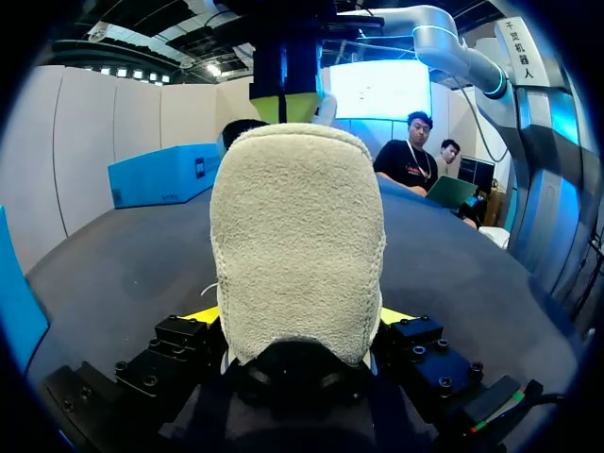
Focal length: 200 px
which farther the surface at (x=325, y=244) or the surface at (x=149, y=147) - the surface at (x=149, y=147)
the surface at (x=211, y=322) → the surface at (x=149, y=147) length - 2667 millimeters
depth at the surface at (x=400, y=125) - 1612 millimeters
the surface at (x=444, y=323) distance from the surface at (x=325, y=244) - 146 millimeters
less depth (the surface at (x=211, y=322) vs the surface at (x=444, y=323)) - the surface at (x=211, y=322)
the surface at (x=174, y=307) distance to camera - 139 millimeters
